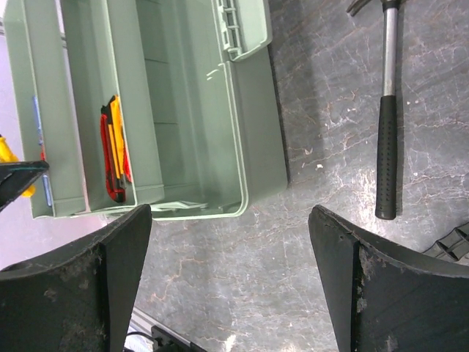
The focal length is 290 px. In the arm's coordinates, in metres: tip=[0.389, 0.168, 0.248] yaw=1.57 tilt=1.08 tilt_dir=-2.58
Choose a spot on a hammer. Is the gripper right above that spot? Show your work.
Hammer: at (387, 147)
Going straight down, the gripper lands at: (375, 186)
Gap right in the image ~ 0.013 m
Gap up in the image ~ 0.041 m
Image right, in the arm's axes = (cos(yaw), sin(yaw)) = (cos(1.57), sin(1.57)) = (0.001, 1.000)
Image up, in the arm's axes = (-sin(yaw), cos(yaw)) = (-1.000, 0.001)
Move = gap right * image right + gap up * image up = 0.013 * (0.001, 1.000) + 0.041 * (-1.000, 0.001) = (-0.041, 0.013) m
Target = tip + move = (0.389, 0.168) + (-0.041, 0.013) = (0.348, 0.181) m
Length of the move = sqrt((-0.041)**2 + 0.013**2) = 0.043 m
Lined up (within 0.02 m)? 0.043 >= 0.02, so no
